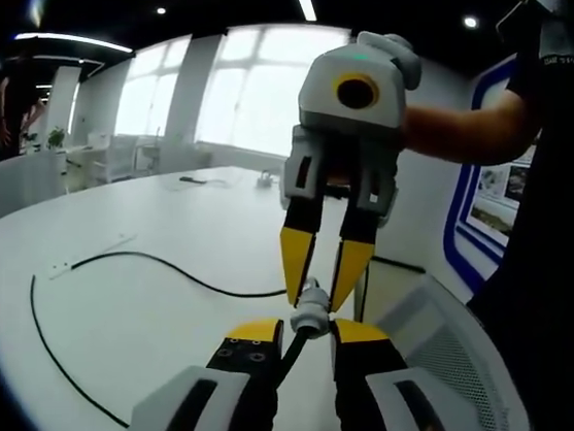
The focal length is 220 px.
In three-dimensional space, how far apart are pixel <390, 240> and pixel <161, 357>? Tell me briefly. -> From pixel <390, 240> to pixel <161, 357> it is 2.53 metres.
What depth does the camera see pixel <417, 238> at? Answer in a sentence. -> The distance between the camera and pixel <417, 238> comes out to 2.20 metres.
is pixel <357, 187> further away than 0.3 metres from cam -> no
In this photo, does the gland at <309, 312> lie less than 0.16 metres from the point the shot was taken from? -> yes
